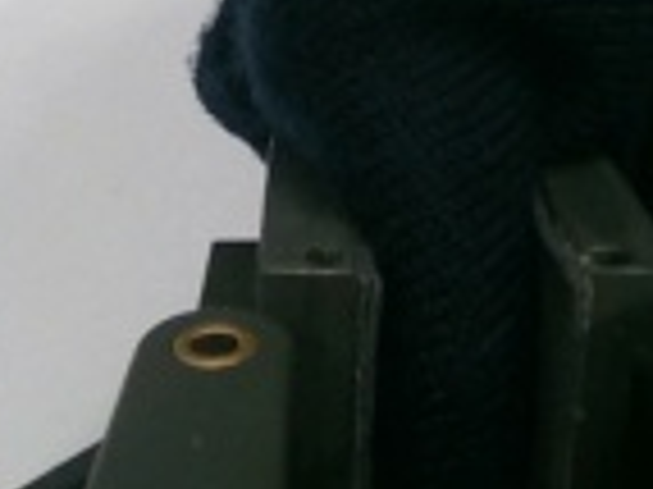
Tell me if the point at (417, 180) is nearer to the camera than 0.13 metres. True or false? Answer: True
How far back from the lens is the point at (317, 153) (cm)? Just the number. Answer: 9.1
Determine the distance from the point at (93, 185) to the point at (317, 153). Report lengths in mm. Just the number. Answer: 127
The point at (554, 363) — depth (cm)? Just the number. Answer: 8.4
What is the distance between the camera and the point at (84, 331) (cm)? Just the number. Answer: 19.5
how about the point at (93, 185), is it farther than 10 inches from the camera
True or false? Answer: False
